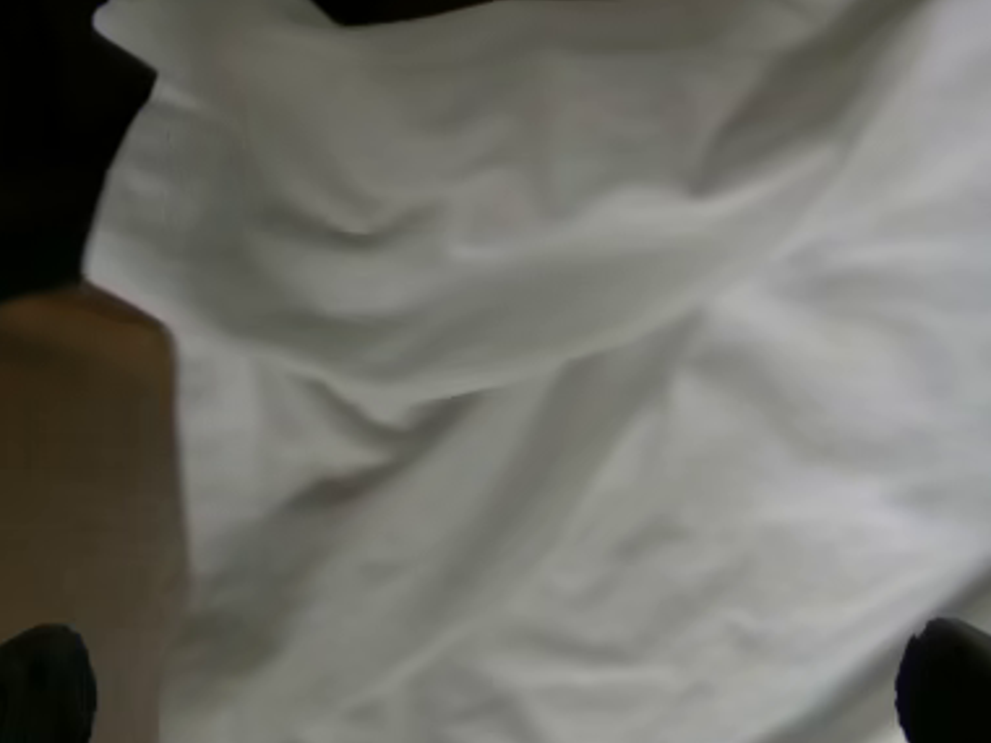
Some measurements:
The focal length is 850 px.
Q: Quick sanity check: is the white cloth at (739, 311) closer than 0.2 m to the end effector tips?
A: yep
